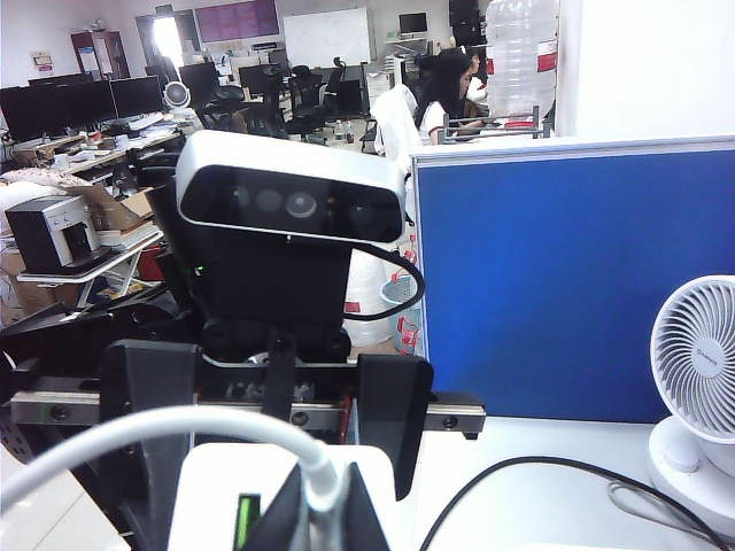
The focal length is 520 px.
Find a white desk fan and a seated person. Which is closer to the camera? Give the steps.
White desk fan: at (696, 367), depth ≈ 58.4 cm
Seated person: at (451, 85), depth ≈ 252.4 cm
Depths: 58.4 < 252.4
Closer to the camera: white desk fan
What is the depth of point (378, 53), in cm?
544.8
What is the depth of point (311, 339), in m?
0.214
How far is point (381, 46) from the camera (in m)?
5.434
